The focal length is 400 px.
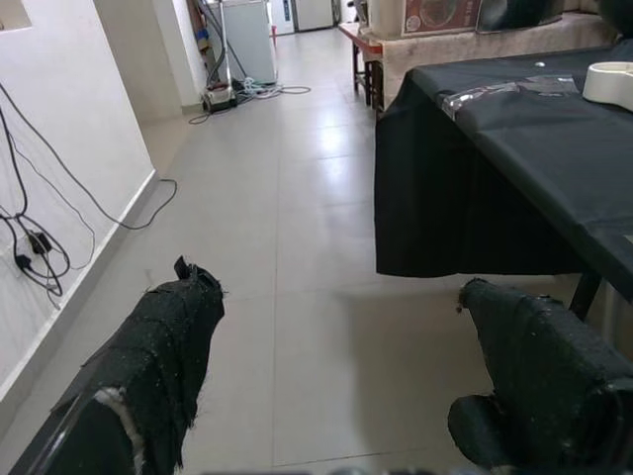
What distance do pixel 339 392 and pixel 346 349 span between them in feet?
0.381

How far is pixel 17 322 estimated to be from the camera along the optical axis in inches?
39.05

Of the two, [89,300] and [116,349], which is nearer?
[116,349]

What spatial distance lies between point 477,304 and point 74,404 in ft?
0.280

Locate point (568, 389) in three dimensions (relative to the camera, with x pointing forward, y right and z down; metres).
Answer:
(0.068, 0.041, 0.025)

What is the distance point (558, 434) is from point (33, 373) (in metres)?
1.256

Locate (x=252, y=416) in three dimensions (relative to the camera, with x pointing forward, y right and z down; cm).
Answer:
(87.2, -14.9, 38.1)

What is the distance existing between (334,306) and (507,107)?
2.397ft

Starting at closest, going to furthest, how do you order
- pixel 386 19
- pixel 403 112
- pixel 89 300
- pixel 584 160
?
pixel 584 160 < pixel 403 112 < pixel 386 19 < pixel 89 300

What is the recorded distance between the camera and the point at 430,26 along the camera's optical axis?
92.6cm

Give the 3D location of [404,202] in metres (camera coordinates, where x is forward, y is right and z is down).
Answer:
(0.809, 0.164, -0.073)

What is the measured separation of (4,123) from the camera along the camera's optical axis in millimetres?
1006

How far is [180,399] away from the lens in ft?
0.253

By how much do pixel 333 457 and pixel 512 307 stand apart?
815 millimetres

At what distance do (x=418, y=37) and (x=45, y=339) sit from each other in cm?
121.9

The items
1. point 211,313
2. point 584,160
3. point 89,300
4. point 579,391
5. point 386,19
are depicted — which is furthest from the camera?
point 89,300

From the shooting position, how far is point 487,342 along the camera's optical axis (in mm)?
95

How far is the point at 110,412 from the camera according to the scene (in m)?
0.060

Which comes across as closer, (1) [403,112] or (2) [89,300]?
(1) [403,112]

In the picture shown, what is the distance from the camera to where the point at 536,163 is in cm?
36.4

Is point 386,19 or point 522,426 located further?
point 386,19

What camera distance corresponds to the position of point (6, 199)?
99.2 centimetres

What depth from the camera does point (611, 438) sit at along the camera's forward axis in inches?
2.45
